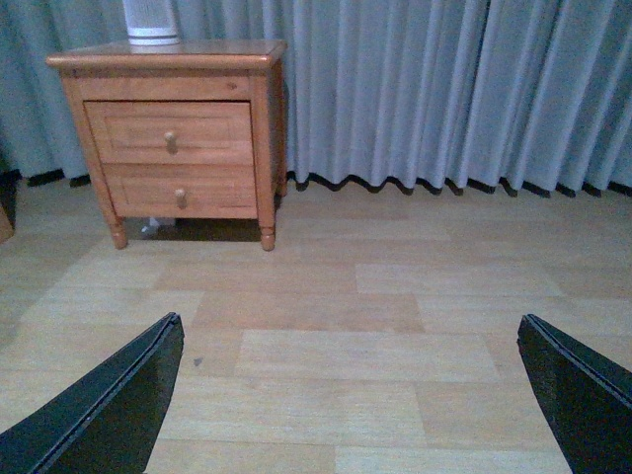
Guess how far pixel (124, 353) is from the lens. 82 mm
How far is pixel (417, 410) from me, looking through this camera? 686 mm
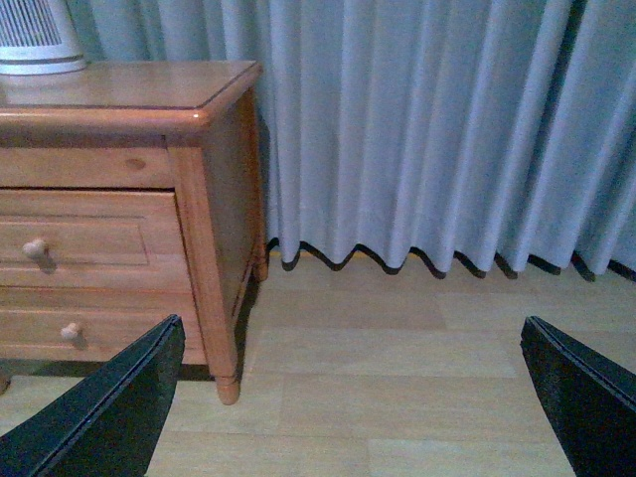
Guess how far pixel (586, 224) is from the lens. 1010 mm
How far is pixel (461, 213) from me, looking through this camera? 969 mm
